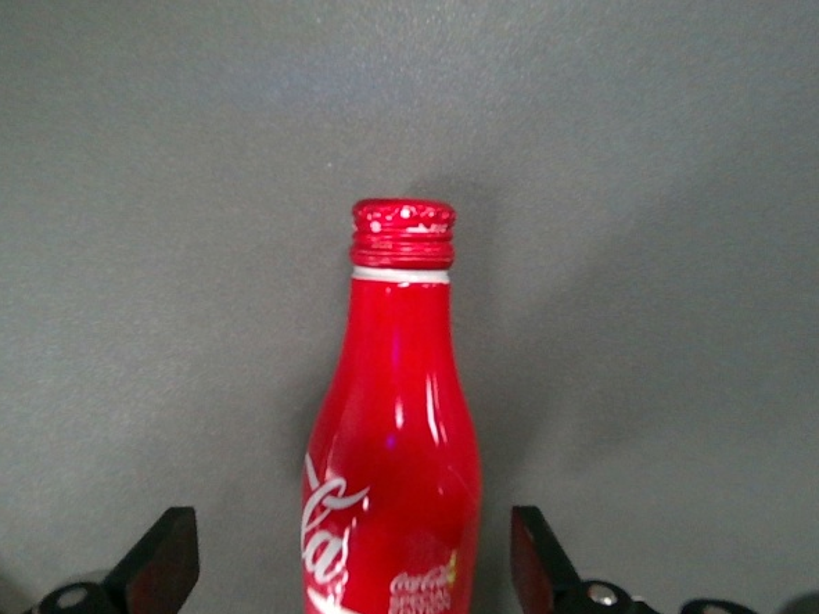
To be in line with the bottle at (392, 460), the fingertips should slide 12 millimeters right.
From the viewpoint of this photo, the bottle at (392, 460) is 124 millimeters away.
